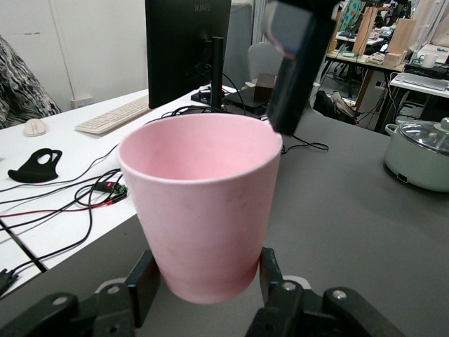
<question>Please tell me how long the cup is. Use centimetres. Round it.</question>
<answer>10</answer>
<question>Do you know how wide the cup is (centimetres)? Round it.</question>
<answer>6</answer>
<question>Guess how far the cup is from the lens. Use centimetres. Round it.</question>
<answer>9</answer>
